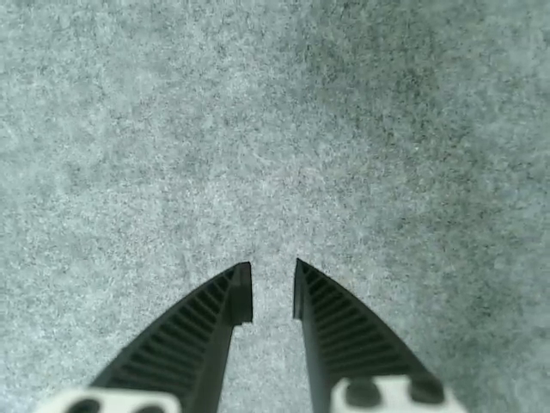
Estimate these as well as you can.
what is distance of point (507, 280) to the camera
23.5 cm.

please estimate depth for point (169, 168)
22.8 cm.

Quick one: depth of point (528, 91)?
21.0 cm.

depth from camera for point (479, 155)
21.9 cm.

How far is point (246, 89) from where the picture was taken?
21.8 cm.

